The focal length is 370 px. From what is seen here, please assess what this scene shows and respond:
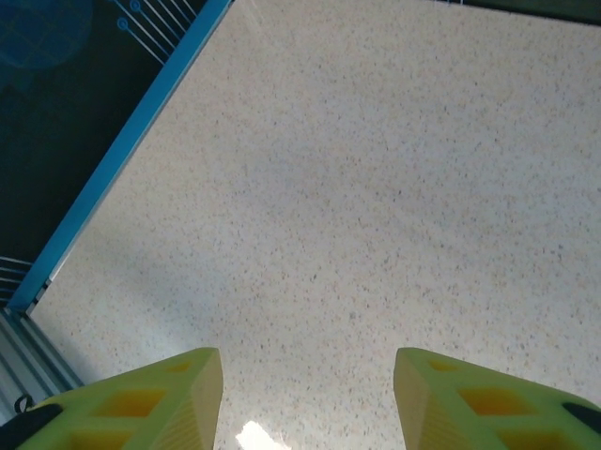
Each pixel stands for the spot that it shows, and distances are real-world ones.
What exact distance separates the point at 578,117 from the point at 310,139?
1.005ft

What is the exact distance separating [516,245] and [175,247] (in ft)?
1.415

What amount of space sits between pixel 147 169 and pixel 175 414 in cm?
59.3

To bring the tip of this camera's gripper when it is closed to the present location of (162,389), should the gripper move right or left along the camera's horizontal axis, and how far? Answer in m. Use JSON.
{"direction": "left", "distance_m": 0.028}

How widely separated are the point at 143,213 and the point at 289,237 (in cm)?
25.6

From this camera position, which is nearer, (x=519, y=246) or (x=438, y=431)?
(x=438, y=431)

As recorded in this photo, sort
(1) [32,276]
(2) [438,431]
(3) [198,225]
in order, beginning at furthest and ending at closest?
(1) [32,276]
(3) [198,225]
(2) [438,431]

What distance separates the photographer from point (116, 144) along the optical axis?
651 millimetres

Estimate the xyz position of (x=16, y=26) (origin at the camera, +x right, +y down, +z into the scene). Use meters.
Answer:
(-0.382, -0.271, 0.488)

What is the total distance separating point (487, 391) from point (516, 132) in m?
0.418

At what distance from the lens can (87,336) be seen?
53.8 centimetres

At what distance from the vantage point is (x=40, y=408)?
63mm

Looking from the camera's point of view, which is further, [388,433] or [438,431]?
[388,433]

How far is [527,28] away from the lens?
1.440ft

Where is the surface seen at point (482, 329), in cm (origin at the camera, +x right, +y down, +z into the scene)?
(18.0, 10.1, 36.4)

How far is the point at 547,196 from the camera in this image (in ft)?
1.240

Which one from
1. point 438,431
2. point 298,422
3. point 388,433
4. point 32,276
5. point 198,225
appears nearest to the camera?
point 438,431

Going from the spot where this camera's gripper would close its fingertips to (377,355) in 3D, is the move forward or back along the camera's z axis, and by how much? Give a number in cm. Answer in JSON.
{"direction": "forward", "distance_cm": 29.8}

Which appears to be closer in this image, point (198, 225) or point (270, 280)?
point (270, 280)

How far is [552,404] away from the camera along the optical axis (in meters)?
0.062

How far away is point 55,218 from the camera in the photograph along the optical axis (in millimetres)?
640

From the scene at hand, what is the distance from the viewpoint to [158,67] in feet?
2.192

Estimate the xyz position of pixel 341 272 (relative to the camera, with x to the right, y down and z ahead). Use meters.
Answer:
(0.046, 0.051, 0.432)

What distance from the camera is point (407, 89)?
1.547 ft

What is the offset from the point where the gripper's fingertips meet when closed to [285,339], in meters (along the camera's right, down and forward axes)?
(-0.020, 0.096, 0.338)

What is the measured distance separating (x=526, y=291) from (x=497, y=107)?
8.38 inches

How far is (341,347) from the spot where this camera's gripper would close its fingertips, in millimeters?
331
